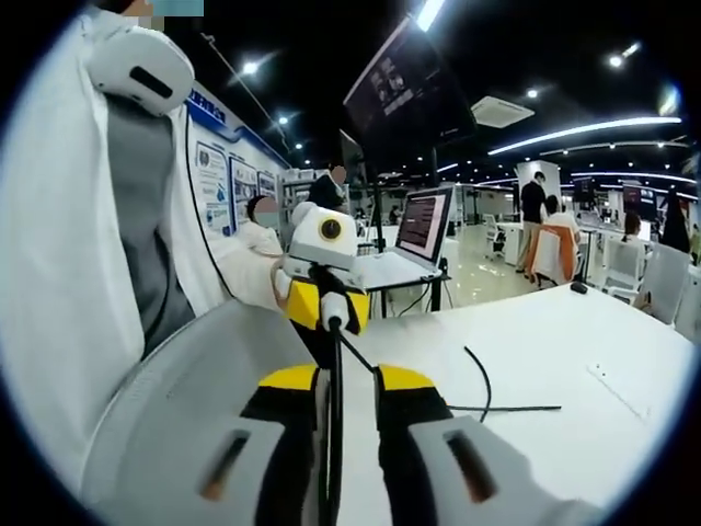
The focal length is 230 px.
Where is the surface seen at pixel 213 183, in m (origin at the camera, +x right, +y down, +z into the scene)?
(-1.412, -0.825, 1.974)

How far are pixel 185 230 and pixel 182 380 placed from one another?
0.194 m

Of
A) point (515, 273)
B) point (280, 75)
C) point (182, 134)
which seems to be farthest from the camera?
point (515, 273)

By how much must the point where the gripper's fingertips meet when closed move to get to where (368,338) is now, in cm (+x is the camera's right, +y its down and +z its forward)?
(4.5, 13.8, 47.0)

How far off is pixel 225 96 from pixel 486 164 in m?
5.493

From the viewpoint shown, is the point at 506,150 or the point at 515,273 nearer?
the point at 515,273

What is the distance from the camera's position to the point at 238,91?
1.946m

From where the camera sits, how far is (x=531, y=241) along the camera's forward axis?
250.5 cm

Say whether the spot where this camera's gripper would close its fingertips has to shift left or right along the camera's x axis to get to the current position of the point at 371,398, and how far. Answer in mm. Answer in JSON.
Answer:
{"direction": "right", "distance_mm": 36}

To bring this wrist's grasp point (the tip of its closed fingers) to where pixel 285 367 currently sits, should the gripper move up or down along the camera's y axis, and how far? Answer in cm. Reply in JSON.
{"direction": "down", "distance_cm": 11.1}

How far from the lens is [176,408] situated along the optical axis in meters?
0.140

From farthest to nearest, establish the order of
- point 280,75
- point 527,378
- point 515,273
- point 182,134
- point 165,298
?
point 515,273
point 280,75
point 527,378
point 182,134
point 165,298

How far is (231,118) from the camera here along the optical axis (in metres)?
2.218

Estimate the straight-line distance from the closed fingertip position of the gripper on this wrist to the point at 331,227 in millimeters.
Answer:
172

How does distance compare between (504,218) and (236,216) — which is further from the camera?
(504,218)

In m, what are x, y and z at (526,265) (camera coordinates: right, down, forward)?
(2.637, 0.032, 2.719)

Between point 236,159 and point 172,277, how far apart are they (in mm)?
2851

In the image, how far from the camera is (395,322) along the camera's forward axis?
66.1 centimetres

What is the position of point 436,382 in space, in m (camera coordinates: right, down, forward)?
(0.171, 0.237, 0.391)

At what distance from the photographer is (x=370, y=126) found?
29.52 inches

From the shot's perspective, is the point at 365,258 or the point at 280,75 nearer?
the point at 365,258

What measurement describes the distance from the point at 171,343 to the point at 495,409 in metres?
0.482

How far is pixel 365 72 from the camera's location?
1.904 ft

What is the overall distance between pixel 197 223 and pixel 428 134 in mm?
577

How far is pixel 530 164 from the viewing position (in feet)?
13.209

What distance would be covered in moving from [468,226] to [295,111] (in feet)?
13.882

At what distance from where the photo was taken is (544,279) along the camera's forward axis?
2020 mm
